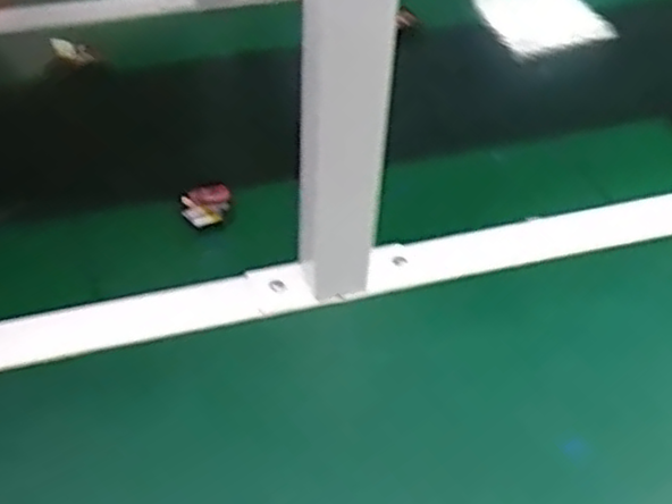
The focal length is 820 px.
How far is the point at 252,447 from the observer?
0.485 m

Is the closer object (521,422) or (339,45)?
(339,45)

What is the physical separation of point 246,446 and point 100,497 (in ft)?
0.291

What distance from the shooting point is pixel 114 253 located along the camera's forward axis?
60.4 cm

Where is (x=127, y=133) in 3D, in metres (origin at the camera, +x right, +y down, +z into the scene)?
(-0.230, -0.131, 0.905)

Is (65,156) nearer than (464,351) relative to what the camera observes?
No

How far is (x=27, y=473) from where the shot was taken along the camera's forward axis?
47.5 centimetres

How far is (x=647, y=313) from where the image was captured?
0.534 metres

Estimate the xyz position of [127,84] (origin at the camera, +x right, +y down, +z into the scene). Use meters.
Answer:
(-0.210, -0.169, 0.825)

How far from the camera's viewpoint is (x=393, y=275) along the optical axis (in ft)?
1.950

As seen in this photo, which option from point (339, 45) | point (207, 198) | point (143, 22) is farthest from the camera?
point (143, 22)

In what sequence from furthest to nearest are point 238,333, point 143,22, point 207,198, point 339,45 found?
1. point 143,22
2. point 207,198
3. point 238,333
4. point 339,45

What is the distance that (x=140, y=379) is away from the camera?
52.0cm

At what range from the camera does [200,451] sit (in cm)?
48.3

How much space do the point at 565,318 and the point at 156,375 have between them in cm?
26.0

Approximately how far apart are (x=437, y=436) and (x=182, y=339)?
178 millimetres

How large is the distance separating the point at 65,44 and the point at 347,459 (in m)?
0.513

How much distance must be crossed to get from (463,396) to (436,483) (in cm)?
5.6

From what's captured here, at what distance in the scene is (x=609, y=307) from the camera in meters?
0.526

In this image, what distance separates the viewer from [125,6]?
868 millimetres

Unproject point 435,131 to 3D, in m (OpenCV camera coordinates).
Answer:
(0.092, -0.112, 0.764)

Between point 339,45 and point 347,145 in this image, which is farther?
point 347,145

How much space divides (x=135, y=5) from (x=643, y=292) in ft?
1.970
